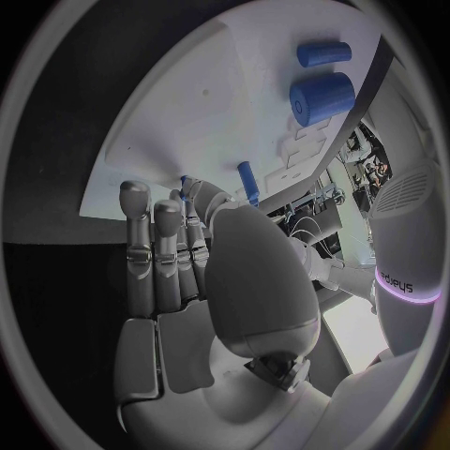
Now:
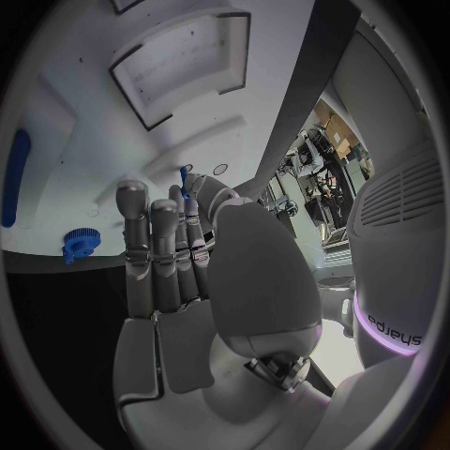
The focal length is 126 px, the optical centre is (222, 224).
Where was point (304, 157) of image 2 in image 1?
[351, 141]
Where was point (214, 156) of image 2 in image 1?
[296, 170]
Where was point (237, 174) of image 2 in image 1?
[302, 175]
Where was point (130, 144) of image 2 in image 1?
[268, 168]
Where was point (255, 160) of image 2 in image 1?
[313, 167]
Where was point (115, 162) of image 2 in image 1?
[258, 174]
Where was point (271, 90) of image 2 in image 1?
[326, 141]
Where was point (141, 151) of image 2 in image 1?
[270, 170]
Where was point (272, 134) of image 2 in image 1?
[324, 154]
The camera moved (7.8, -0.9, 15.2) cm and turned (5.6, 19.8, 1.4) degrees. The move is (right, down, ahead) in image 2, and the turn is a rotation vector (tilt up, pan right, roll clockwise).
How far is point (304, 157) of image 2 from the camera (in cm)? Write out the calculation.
Match in image 1: (351, 141)
Lens distortion: too large to triangulate
Depth ≈ 227.6 cm
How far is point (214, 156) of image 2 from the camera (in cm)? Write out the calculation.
Match in image 1: (296, 170)
Lens distortion: too large to triangulate
Depth ≈ 13.8 cm
